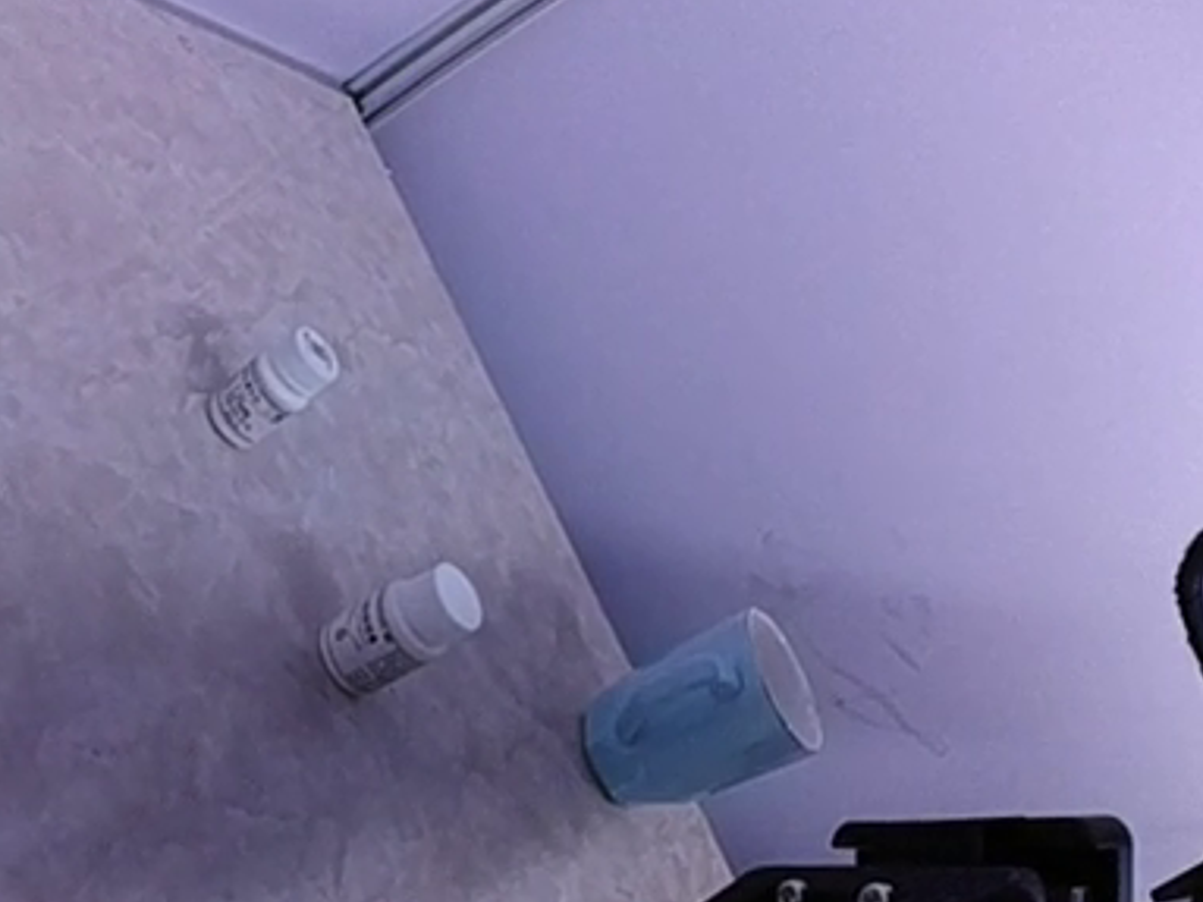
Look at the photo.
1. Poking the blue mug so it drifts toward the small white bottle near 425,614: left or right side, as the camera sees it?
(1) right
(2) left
(1)
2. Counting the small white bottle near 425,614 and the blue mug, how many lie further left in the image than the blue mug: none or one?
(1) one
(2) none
(1)
